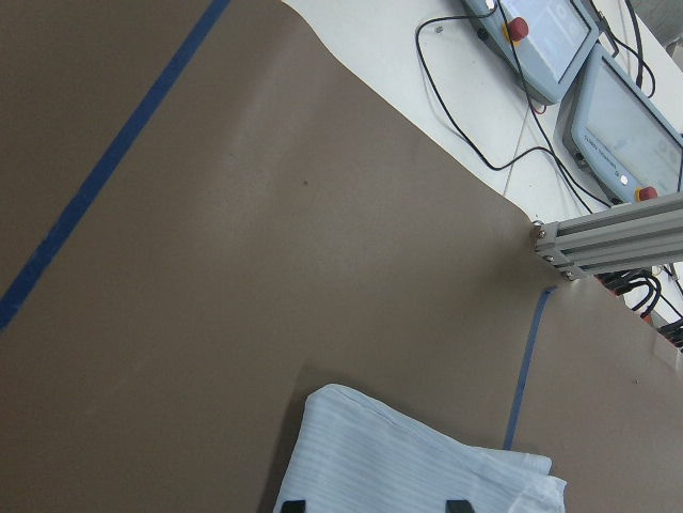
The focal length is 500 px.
The surface at 376,57 is more remote from the camera than the surface at 98,259 by 0.290 metres.
Along the camera's viewing axis, the surface at 257,360 is 0.339 metres out.
Measured from the camera, the surface at 428,133 is 0.613 metres away.
Between the surface at 555,118 and the surface at 331,162, the one closer to the camera is the surface at 331,162.
The depth of the surface at 434,361 is 0.421 metres.
As the crow flies, the surface at 376,57 to the surface at 331,162 is 0.252 metres.
